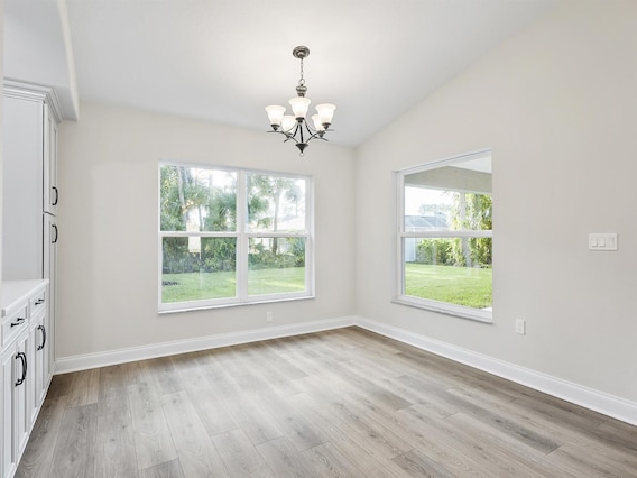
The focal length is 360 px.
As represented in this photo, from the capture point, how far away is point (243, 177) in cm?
431

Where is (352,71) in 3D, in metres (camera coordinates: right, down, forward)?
(0.33, -1.60, 3.42)

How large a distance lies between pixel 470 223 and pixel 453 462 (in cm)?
233

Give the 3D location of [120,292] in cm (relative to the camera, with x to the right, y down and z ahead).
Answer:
(-197, 53, 358)

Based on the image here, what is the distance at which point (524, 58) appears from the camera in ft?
9.88

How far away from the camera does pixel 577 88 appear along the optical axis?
106 inches

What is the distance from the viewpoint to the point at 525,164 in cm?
303

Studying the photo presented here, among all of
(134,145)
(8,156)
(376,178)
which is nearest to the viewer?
(8,156)

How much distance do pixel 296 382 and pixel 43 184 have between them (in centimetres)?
248

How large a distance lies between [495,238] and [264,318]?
2.71 metres

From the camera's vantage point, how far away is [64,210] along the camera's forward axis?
3.34 meters

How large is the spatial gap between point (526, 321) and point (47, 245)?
12.7 feet

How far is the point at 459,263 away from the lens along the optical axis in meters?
3.79

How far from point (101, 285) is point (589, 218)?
4229 millimetres

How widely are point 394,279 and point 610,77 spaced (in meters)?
2.81

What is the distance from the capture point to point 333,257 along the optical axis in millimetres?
4929

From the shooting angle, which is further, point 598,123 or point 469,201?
point 469,201

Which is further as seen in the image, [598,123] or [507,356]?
[507,356]

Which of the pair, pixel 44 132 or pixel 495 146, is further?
pixel 495 146

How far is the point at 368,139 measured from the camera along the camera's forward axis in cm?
481

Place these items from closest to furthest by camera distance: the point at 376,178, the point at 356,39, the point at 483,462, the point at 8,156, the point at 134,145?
1. the point at 483,462
2. the point at 8,156
3. the point at 356,39
4. the point at 134,145
5. the point at 376,178

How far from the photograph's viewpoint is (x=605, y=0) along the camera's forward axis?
8.25ft

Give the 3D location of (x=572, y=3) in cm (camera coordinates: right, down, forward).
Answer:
(189, -175, 267)
